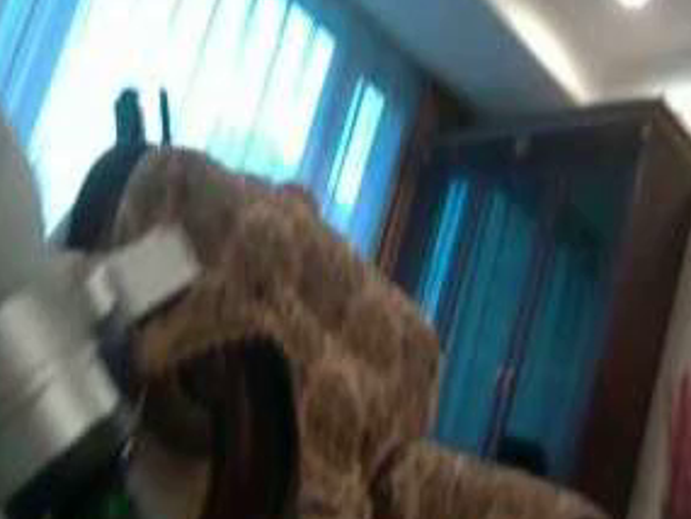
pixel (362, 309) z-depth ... 2.16 m.
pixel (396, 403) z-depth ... 2.17 m.
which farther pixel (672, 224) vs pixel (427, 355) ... Pixel (672, 224).
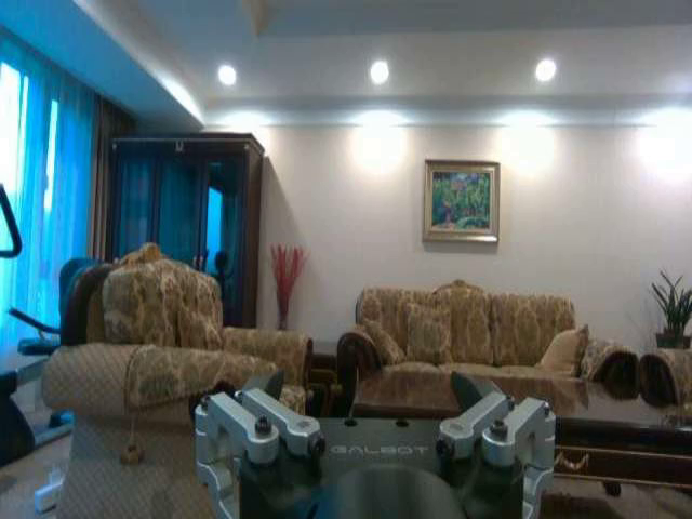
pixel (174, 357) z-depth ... 1.49 m.
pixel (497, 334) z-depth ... 3.33 m.
